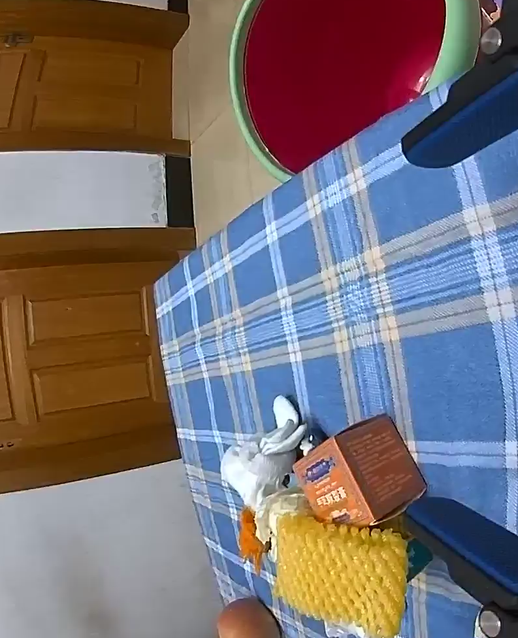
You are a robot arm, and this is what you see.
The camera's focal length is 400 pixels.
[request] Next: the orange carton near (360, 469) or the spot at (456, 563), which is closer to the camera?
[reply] The spot at (456, 563)
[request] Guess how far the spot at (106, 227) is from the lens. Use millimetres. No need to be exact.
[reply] About 1547 millimeters
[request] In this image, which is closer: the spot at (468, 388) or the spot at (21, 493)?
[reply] The spot at (468, 388)
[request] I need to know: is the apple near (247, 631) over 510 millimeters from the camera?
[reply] No
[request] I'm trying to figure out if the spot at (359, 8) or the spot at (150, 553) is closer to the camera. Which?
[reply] The spot at (359, 8)
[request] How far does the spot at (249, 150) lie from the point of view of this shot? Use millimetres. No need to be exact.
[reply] About 1354 millimeters
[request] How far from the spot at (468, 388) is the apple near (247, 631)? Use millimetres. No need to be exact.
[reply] About 346 millimeters
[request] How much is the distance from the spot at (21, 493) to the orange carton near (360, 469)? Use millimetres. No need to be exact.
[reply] About 1569 millimeters
